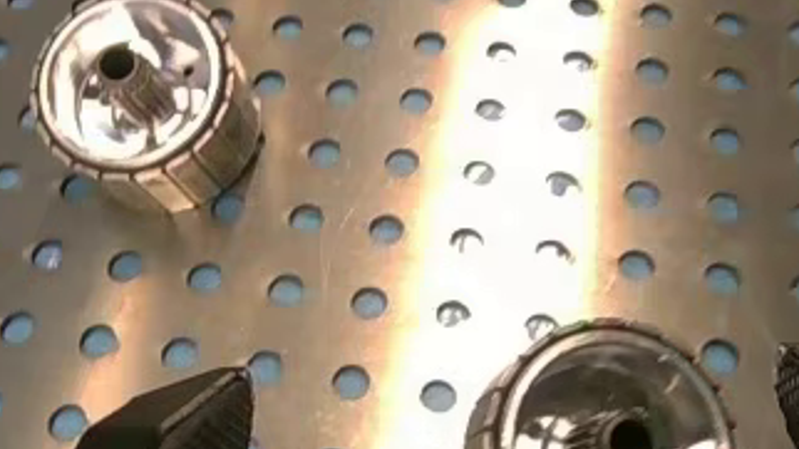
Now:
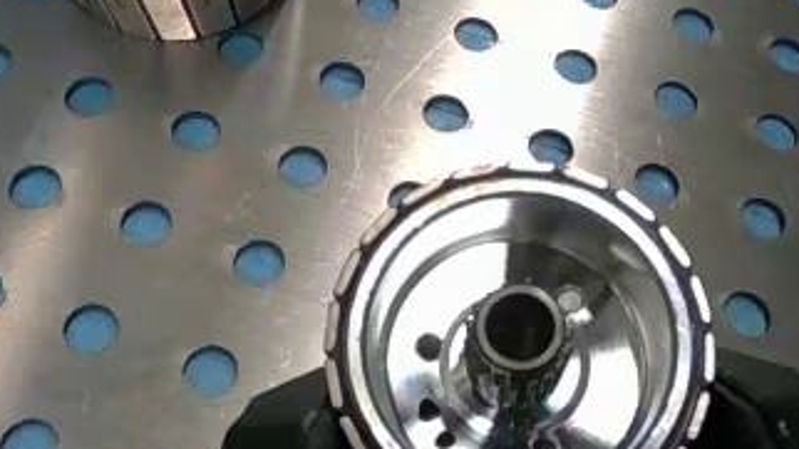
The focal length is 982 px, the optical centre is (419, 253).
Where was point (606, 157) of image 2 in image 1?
[511, 243]
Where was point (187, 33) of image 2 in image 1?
[187, 205]
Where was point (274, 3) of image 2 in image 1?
[247, 169]
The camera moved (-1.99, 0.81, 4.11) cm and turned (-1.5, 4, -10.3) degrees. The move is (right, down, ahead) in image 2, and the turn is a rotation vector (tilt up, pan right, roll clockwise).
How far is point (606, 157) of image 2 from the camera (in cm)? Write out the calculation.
Match in image 1: (511, 243)
Lens distortion: small
With the camera's turn undone = (511, 243) rotated by (1.5, -4, 10.3) degrees = (445, 228)
Disparity in x = 445 − 606 = -161 px
Pixels from centre = 445 − 419 = 26 px
Depth = (focal length × move right − pixels from centre × move ahead) ÷ disparity = (982 × (-1.99) − 26 × 4.11) ÷ (-161) = (-1954.18 − 106.86) ÷ (-161) = -2061.04 ÷ (-161) = 12.8 cm
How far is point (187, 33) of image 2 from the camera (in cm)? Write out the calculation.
Match in image 1: (187, 205)
Lens distortion: small
With the camera's turn undone = (187, 205) rotated by (1.5, -4, 10.3) degrees = (128, 130)
Disparity in y = 130 − 33 = 97 px
Pixels from centre = 130 − 253 = -123 px
Depth = (focal length × move down − pixels from centre × move ahead) ÷ disparity = (982 × 0.81 − (-123) × 4.11) ÷ 97 = (795.42 − (-505.53)) ÷ 97 = 1300.95 ÷ 97 = 13.4 cm
